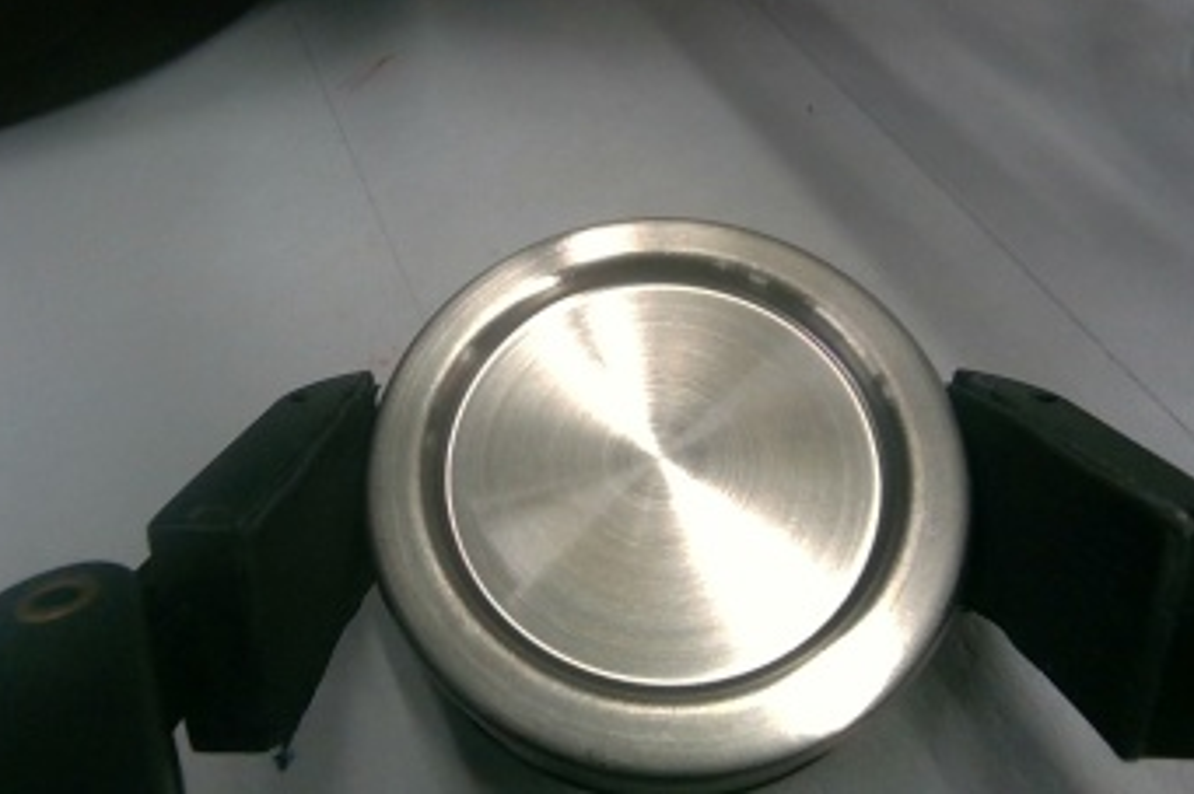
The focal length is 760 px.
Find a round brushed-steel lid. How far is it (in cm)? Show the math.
Pixel: (670, 494)
Edge pixels: (372, 501), (964, 501)
Span in pixels = 964 - 372 = 592 px
Physical span ≈ 6.0 cm
Distance = focal length · physical span / span in pixels = 760 · 6.0 / 592 = 7.7 cm
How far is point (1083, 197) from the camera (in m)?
0.130
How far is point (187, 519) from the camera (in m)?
0.063
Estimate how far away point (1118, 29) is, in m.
0.152
